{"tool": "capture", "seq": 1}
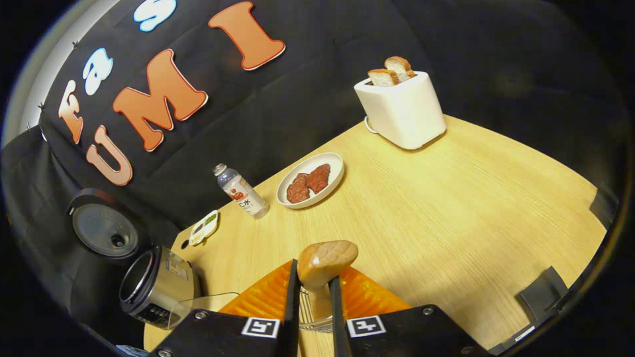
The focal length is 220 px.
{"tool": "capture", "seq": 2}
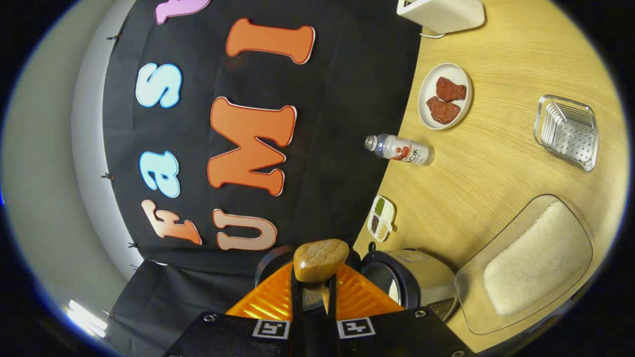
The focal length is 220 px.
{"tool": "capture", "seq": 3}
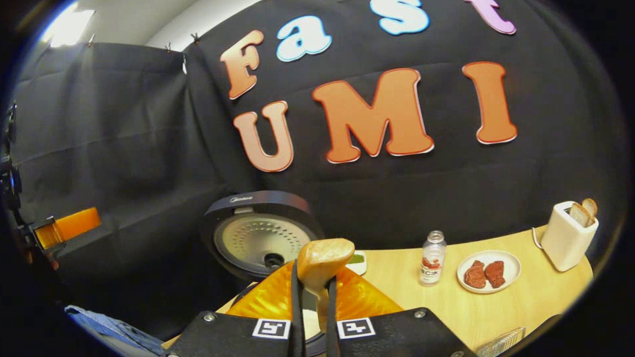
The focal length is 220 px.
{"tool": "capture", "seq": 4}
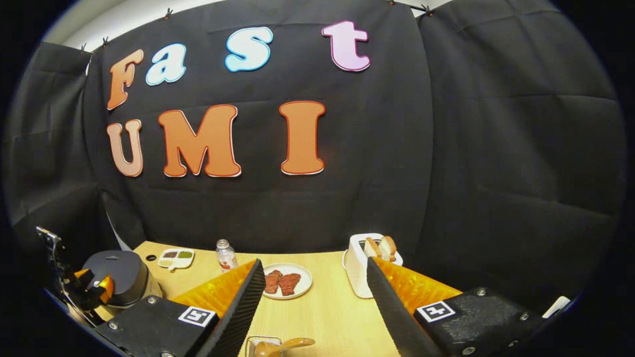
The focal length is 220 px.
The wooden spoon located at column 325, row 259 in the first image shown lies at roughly 105 millimetres from the camera.
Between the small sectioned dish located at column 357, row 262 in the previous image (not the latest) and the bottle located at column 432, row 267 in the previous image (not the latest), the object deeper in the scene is the small sectioned dish.
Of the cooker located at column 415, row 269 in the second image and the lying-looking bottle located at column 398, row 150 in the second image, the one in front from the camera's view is the cooker.
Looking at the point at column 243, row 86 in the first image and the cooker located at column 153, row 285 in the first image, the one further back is the point at column 243, row 86 in the first image.
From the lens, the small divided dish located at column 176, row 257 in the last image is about 708 millimetres away.
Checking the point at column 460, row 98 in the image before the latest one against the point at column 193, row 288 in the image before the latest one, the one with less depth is the point at column 460, row 98 in the image before the latest one.
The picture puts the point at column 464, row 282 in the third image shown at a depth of 407 millimetres.
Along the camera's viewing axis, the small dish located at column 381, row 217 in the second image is 758 millimetres out.
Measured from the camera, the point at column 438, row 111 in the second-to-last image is 562 millimetres away.
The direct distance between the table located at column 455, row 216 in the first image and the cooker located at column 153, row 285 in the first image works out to 551 millimetres.
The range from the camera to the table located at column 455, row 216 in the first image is 267 millimetres.
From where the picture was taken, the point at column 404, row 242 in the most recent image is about 924 millimetres away.
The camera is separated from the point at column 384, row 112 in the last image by 765 millimetres.
